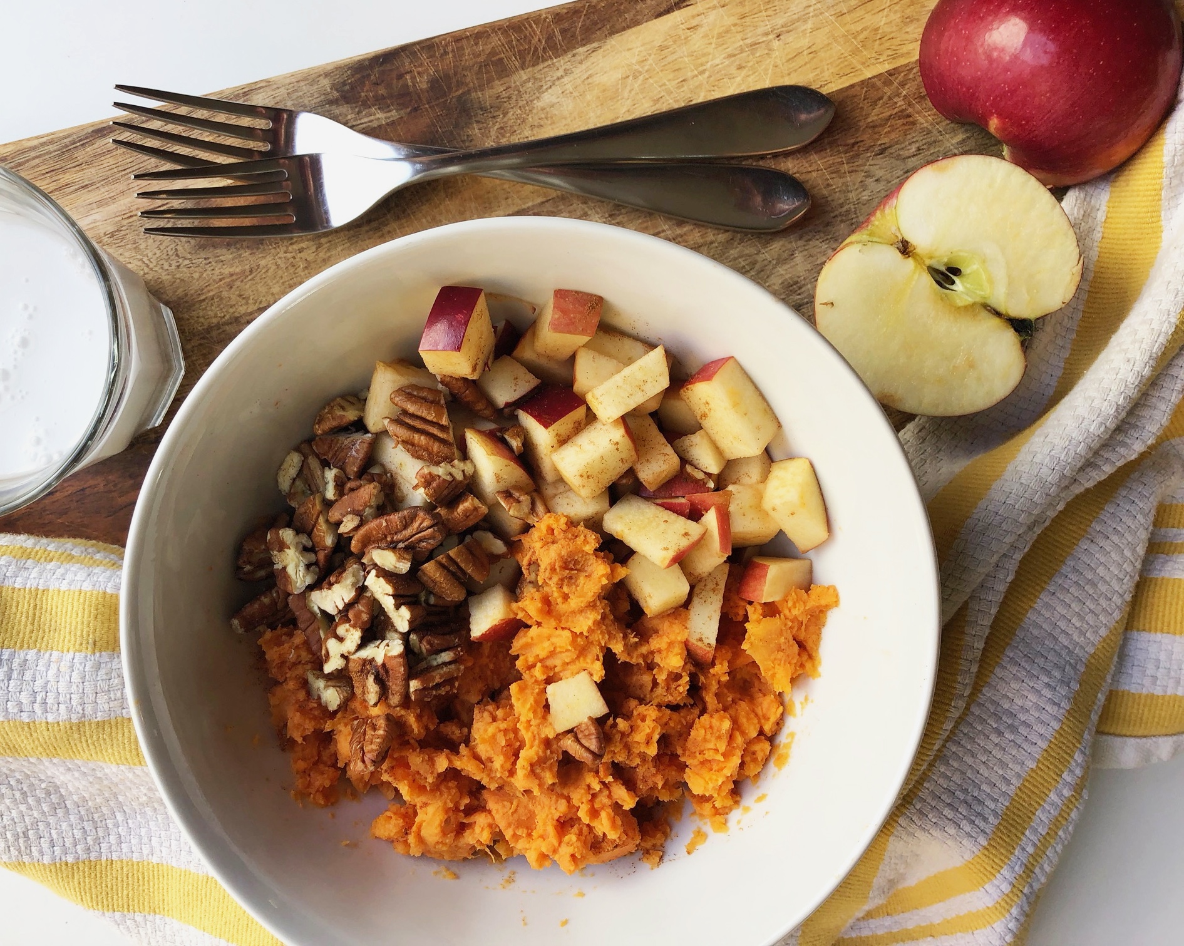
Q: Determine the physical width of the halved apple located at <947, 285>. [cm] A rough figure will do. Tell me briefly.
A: Probably around 7 cm.
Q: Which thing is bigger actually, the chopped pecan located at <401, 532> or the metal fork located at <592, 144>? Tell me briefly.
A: That's the metal fork.
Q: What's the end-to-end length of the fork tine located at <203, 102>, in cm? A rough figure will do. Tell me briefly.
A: Looks like 4 cm.
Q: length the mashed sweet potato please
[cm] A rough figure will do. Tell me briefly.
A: My estimate is 13 cm.
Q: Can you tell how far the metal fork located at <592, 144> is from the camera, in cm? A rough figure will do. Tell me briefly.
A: I'd estimate 33 cm.
